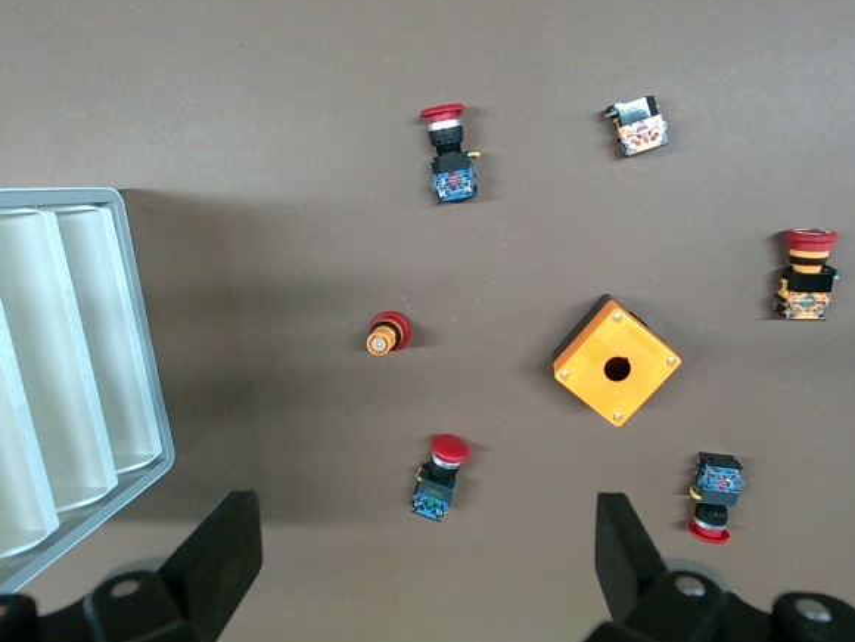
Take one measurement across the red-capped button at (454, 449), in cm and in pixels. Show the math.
Physical span ≈ 3.7 cm
Edge pixels: (432, 449), (469, 449)
Apparent span = 469 − 432 = 37 px
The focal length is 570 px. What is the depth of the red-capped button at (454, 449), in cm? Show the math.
Distance from the camera = focal length × physical span ÷ apparent span = 570 × 3.7 ÷ 37 = 57.0 cm
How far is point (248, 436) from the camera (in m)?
0.583
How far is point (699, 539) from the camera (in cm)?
53.4
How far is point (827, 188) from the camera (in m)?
0.477
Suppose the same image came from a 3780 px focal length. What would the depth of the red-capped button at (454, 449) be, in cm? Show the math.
Distance from the camera = focal length × physical span ÷ apparent span = 3780 × 3.7 ÷ 37 = 378.0 cm
